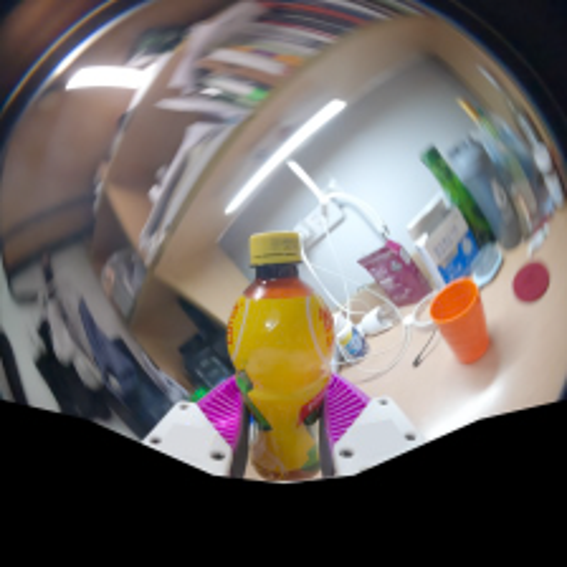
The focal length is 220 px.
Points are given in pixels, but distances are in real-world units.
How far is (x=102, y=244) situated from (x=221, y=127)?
0.80 m

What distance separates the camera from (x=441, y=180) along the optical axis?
32.8cm

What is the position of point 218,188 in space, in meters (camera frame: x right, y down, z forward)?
(-0.125, -0.177, 0.380)

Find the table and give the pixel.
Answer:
[520, 342]

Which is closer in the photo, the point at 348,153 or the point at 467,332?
the point at 467,332

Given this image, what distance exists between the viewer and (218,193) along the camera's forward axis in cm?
40.0

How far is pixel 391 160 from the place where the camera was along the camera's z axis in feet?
1.70

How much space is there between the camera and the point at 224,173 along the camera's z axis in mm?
344

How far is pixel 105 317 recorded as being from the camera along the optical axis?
686mm

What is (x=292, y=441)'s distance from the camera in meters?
0.10

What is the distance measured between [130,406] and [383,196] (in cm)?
104.0

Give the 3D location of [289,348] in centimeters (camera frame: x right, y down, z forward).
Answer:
(0.2, 2.6, 8.4)

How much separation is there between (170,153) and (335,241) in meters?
0.64

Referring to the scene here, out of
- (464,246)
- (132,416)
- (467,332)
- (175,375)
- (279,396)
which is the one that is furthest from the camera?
(175,375)

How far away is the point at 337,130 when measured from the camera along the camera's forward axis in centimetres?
54.7

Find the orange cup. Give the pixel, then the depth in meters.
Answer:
[461, 320], 0.181 meters

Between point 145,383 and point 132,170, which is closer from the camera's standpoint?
point 132,170

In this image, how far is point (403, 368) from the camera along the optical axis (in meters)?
0.31

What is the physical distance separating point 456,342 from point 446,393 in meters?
0.07
